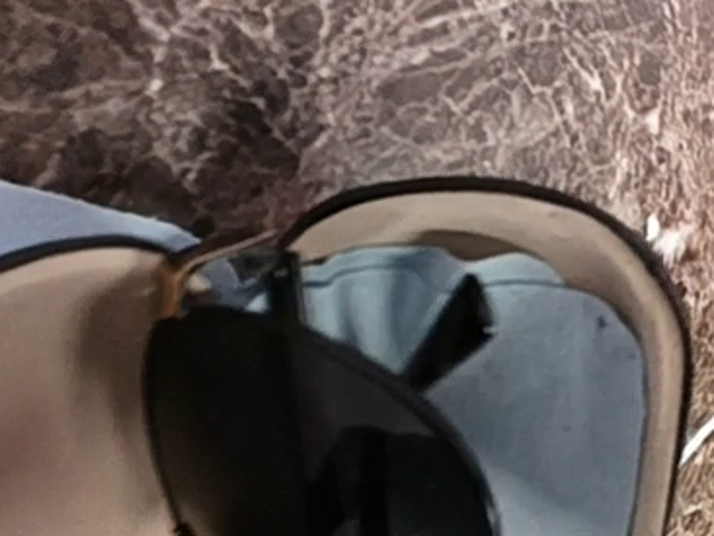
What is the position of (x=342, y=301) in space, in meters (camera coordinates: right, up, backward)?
(-0.002, -0.004, -0.082)

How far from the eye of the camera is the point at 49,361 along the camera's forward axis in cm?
8.5

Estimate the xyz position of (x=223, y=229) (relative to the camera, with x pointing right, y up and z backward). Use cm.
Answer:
(-2.0, 0.6, -9.8)

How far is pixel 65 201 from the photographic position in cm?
8.6

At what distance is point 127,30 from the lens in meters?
0.085

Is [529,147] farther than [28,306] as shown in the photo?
Yes

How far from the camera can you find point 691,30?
13.6cm

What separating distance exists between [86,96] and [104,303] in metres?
0.028

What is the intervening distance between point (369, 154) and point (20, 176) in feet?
0.175

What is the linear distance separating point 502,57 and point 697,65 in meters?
0.061

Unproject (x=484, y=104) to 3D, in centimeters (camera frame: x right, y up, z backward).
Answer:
(2.2, 2.9, -11.5)

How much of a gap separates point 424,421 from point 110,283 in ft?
0.156

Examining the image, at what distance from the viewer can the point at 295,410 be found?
0.074 m

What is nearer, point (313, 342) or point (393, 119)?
point (313, 342)

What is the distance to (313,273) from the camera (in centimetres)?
8.2

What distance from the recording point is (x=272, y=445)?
0.250 feet

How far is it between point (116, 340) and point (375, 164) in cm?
4.9

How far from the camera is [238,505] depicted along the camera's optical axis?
0.265ft

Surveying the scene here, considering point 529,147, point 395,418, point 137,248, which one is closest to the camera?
point 395,418

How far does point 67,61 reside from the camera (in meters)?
0.082

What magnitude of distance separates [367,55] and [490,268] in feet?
0.141

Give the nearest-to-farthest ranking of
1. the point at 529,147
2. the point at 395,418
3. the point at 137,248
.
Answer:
the point at 395,418 → the point at 137,248 → the point at 529,147

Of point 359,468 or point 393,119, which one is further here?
point 393,119
